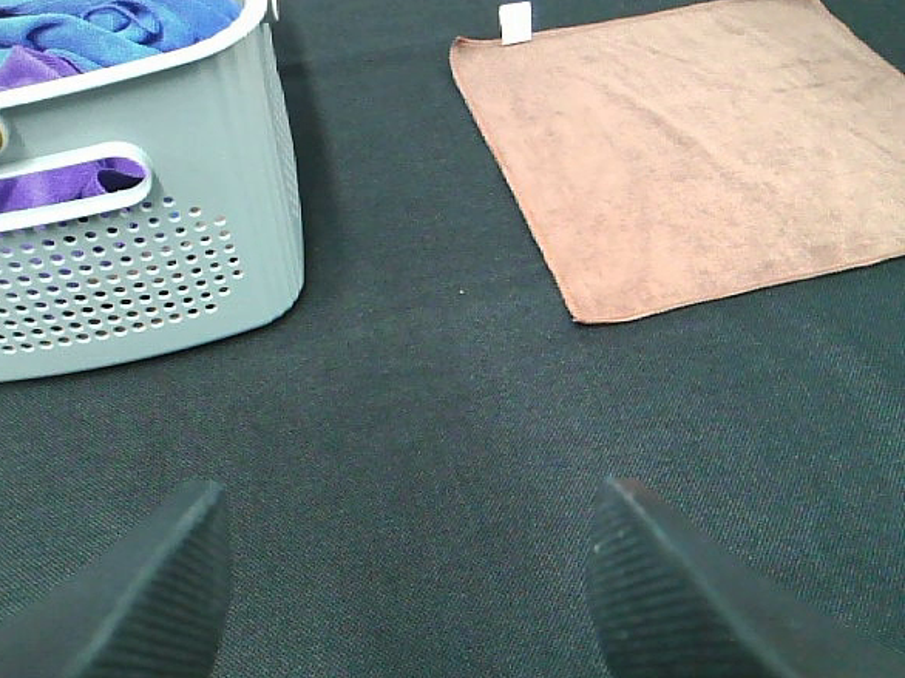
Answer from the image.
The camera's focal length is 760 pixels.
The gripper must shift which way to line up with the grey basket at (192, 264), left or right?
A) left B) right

A

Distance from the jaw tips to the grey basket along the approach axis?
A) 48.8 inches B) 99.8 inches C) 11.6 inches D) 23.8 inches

C

